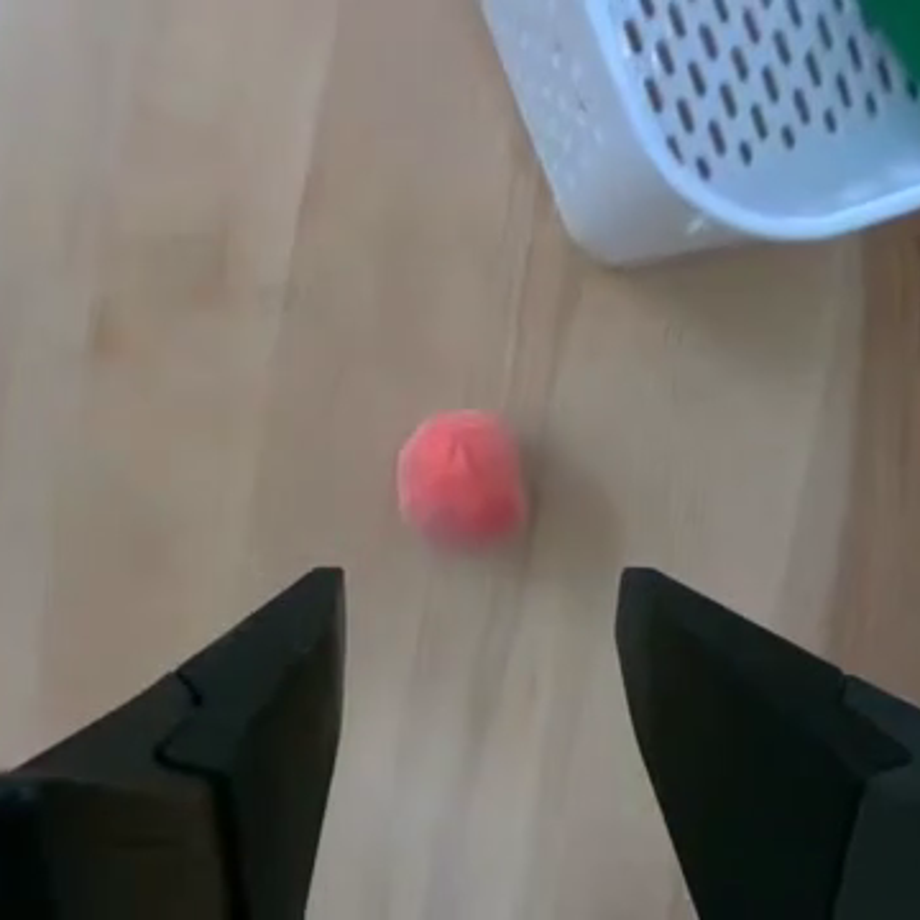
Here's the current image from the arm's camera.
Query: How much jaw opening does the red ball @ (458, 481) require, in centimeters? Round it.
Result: 3
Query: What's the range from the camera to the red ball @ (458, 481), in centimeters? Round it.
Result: 19
